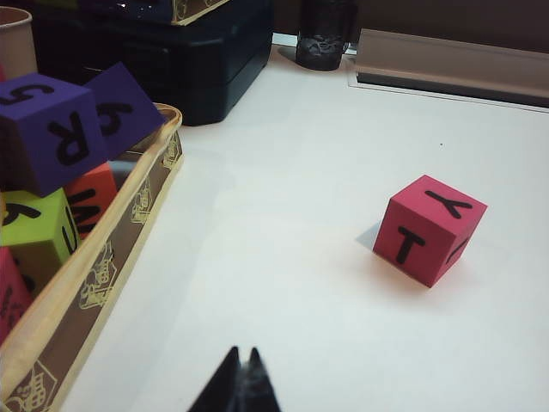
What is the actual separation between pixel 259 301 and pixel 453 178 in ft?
0.838

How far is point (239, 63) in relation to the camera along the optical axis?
455 mm

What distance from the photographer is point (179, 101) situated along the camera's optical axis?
0.411m

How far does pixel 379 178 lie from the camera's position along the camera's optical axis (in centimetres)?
38.4

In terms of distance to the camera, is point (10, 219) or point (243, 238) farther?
point (243, 238)

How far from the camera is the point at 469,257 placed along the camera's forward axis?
30.4cm

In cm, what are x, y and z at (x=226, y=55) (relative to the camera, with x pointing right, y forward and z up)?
(-5.0, 40.7, 15.6)

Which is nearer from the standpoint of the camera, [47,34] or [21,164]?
[21,164]

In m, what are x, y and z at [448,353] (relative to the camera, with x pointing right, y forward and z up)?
(0.105, 0.234, -0.089)

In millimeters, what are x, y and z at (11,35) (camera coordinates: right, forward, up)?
(-235, 352, 152)

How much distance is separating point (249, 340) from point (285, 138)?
25.6 centimetres

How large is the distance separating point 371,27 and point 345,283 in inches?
20.76

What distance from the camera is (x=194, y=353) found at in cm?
22.0

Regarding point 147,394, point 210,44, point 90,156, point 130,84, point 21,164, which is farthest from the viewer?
point 210,44

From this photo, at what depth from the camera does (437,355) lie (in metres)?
0.233

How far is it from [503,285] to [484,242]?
4.7 cm

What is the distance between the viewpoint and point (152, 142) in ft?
1.015

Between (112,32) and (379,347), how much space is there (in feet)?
1.210

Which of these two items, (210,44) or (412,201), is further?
(210,44)

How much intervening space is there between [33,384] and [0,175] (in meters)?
0.127

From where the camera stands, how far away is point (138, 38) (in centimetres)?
38.3

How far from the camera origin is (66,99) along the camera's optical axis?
22.8 centimetres

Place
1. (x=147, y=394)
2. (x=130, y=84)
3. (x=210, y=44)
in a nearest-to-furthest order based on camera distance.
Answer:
(x=147, y=394), (x=130, y=84), (x=210, y=44)
